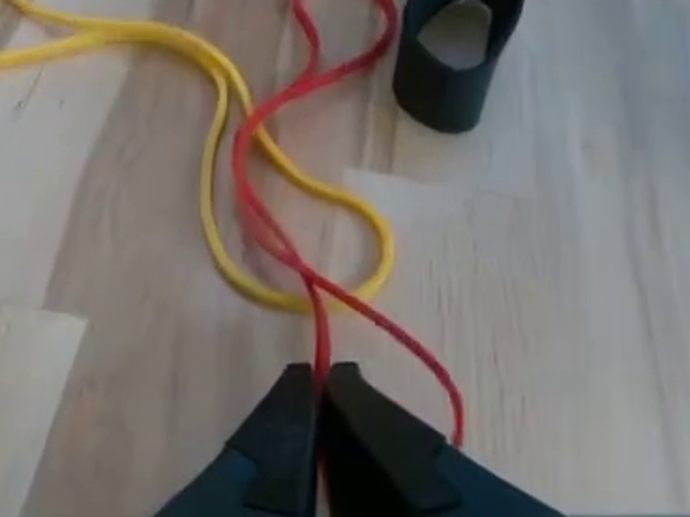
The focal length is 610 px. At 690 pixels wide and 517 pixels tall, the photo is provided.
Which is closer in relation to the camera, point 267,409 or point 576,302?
point 267,409

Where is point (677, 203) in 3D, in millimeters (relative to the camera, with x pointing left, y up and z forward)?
(-66, 11, 132)

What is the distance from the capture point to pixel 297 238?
11.3 centimetres

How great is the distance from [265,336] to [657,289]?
0.07 m

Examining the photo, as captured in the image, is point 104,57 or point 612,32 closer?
point 104,57

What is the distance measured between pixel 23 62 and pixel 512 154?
0.342 feet

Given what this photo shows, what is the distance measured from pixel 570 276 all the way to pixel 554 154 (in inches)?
1.10

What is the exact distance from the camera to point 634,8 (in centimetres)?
15.9

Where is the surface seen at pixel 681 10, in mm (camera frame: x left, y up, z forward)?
(-81, 60, 161)

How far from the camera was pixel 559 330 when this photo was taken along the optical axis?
0.11 meters

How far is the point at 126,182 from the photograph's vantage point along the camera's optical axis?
0.11 m

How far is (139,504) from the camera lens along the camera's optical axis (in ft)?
0.28

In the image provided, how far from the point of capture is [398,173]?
12.3cm

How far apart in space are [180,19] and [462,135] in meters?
0.07

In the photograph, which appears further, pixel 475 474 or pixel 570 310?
pixel 570 310

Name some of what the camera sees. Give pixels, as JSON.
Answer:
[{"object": "red rubber band", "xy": [242, 152]}, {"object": "yellow band", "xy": [145, 32]}, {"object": "black band", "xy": [458, 44]}]

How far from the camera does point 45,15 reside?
0.13m

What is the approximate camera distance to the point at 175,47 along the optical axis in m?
0.13
